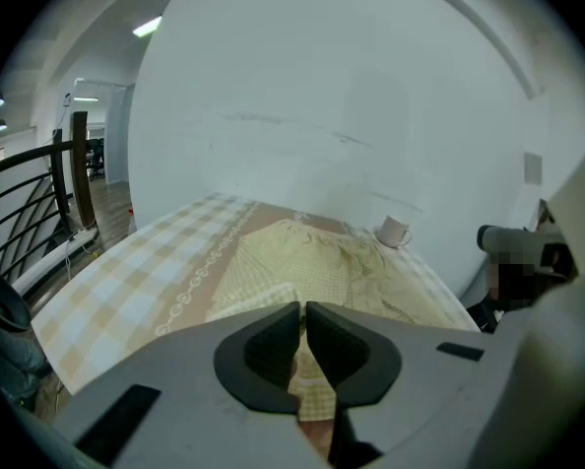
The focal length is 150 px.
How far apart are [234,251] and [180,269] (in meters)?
0.10

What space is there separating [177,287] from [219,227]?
18.0 cm

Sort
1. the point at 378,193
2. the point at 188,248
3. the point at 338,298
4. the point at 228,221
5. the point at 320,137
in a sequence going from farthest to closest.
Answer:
the point at 378,193
the point at 320,137
the point at 228,221
the point at 188,248
the point at 338,298

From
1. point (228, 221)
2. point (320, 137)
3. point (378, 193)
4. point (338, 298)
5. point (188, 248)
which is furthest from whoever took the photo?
point (378, 193)

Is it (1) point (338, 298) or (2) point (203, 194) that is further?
(2) point (203, 194)

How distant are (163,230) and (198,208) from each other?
0.14 metres

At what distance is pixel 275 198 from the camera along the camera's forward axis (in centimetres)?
51.8

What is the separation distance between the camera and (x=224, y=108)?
1.268 feet

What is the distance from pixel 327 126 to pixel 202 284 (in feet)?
1.70

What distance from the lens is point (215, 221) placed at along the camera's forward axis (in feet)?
1.14

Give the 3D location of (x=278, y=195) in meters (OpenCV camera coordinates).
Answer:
(-0.051, -0.138, 0.513)

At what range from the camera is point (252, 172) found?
484mm

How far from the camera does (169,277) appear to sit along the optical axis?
0.597 feet

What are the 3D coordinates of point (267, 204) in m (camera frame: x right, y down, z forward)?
(-0.089, -0.106, 0.516)

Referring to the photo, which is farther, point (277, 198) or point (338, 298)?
point (277, 198)

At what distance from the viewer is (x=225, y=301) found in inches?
7.00

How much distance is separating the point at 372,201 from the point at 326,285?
407 mm

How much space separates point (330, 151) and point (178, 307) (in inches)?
20.82

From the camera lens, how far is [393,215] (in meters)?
0.51

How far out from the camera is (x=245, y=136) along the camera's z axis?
429mm

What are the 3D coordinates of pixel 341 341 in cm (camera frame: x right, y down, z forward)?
(2.6, 6.0, 7.0)

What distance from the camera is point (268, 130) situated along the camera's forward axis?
16.42 inches

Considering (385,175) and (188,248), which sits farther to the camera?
(385,175)
